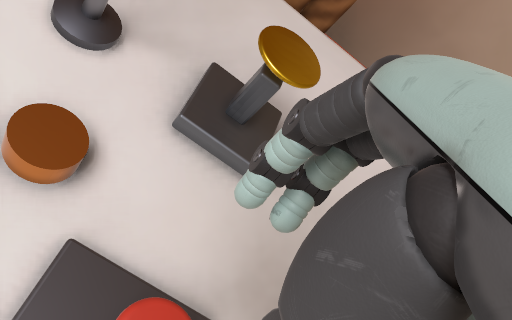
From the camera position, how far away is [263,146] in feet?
0.603

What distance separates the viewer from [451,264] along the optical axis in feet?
0.235

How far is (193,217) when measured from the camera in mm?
342

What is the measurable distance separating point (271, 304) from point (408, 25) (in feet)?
3.276

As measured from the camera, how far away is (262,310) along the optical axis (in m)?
0.336

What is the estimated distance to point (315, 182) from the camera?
0.187 m

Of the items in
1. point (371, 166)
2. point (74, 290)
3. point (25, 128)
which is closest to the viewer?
point (74, 290)

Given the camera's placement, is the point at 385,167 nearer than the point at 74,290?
No

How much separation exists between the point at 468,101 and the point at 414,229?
0.025m

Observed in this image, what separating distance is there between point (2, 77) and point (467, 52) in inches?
44.26

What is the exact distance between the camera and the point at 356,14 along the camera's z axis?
46.26 inches

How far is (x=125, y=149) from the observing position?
337mm

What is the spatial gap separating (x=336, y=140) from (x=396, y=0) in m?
1.088

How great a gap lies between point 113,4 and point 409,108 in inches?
14.43

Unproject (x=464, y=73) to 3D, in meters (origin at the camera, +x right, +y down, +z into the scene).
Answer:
(0.041, -0.017, 0.091)

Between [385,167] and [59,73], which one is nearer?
[59,73]

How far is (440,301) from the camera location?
73 millimetres

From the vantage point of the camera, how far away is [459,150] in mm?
74

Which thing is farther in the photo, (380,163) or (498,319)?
(380,163)

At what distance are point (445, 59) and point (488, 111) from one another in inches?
1.22

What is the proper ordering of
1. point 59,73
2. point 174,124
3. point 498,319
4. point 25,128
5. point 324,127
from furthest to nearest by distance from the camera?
point 174,124 > point 59,73 > point 25,128 > point 324,127 > point 498,319

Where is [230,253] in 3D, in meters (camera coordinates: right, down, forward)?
(-0.019, 0.070, 0.344)

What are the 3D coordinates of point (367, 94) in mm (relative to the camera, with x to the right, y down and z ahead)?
(28, -16, 114)
